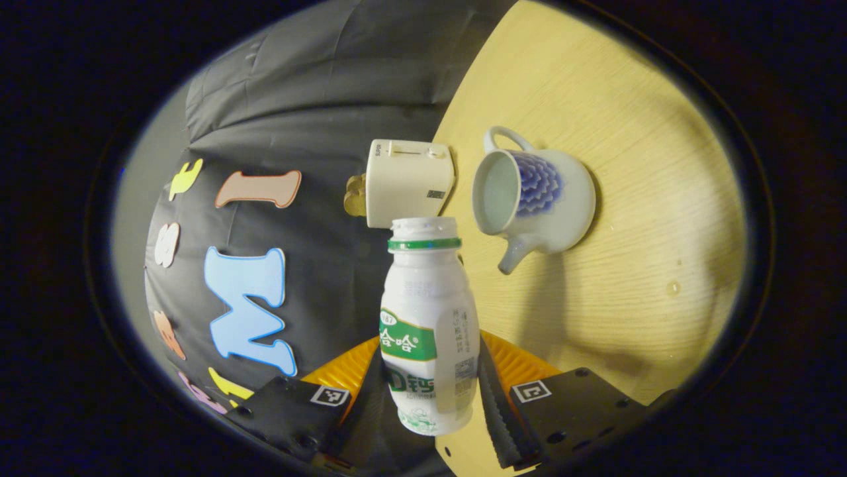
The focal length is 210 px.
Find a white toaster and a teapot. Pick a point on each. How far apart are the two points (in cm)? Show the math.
White toaster: at (407, 182), depth ≈ 37.5 cm
Teapot: at (537, 199), depth ≈ 11.9 cm
Gap in the image plane ≈ 14.2 cm
Depth gap = 37.5 - 11.9 = 25.6 cm
Distance = sqrt(gap in the image plane^2 + depth gap^2) = sqrt(14.2^2 + 25.6^2) = 29.3 cm
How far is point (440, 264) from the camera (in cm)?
10.0
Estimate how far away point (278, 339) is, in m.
0.381
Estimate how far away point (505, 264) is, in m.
0.143
